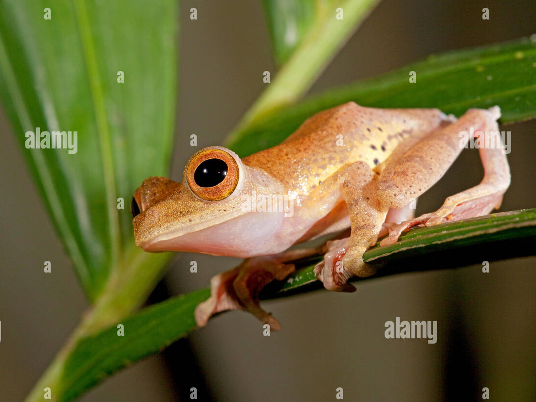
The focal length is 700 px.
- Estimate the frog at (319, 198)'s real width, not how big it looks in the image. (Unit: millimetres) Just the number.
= 25
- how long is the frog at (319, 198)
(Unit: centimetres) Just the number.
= 5.5
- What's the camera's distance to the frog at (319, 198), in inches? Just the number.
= 4.1
